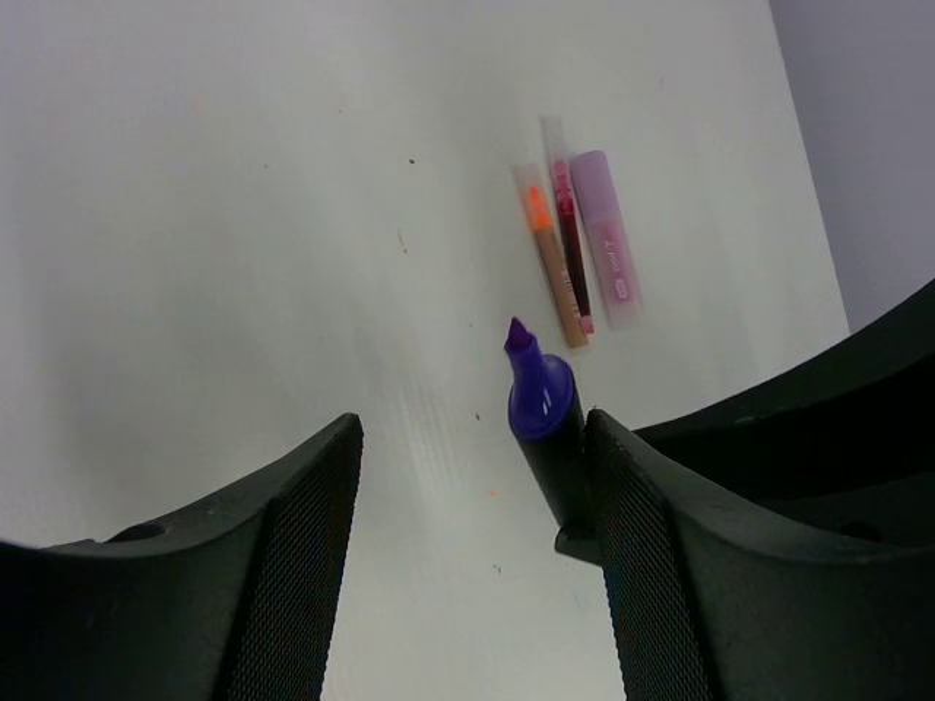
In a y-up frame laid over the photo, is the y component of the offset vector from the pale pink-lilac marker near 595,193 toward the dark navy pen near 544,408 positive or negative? Negative.
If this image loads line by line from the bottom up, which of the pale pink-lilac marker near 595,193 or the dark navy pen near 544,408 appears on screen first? The dark navy pen.
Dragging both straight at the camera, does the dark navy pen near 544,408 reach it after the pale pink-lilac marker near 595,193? No.
